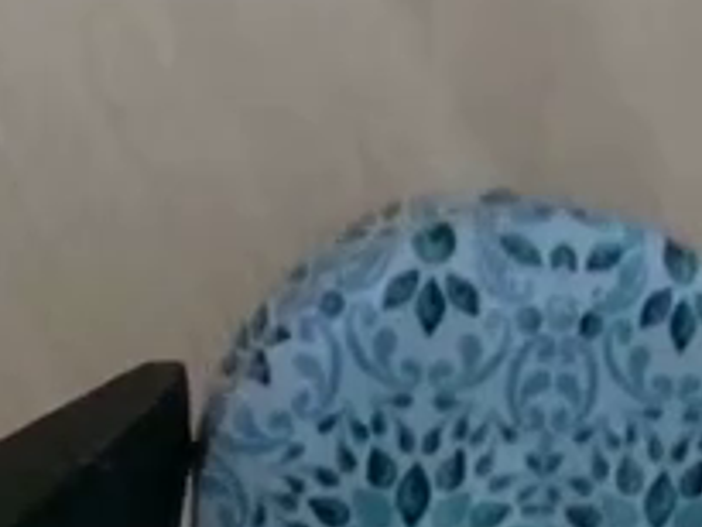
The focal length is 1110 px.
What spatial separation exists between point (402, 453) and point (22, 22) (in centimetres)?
6.7

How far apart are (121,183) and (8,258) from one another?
0.050 ft

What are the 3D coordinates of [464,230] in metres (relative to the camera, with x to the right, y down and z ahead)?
(0.010, -0.003, 0.096)

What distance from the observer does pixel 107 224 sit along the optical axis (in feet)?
0.422

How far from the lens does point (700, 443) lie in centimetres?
9.8

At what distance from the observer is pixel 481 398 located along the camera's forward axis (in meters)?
0.095

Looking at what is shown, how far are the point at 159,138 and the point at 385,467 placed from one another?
52mm

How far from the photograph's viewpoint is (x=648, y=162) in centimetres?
13.4

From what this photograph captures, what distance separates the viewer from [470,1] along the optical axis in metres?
0.129

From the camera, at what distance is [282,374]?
96 mm

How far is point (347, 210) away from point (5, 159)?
0.129 feet

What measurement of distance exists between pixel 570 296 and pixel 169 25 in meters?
0.058

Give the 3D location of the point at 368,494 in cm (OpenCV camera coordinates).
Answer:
(0.2, 2.0, 9.5)

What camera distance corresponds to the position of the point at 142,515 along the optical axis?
0.311 ft

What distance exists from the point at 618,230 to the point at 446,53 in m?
0.041

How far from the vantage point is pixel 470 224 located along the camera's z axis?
0.316 ft

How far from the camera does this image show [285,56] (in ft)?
0.419

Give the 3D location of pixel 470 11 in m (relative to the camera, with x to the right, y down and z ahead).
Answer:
(0.014, -0.030, 0.129)
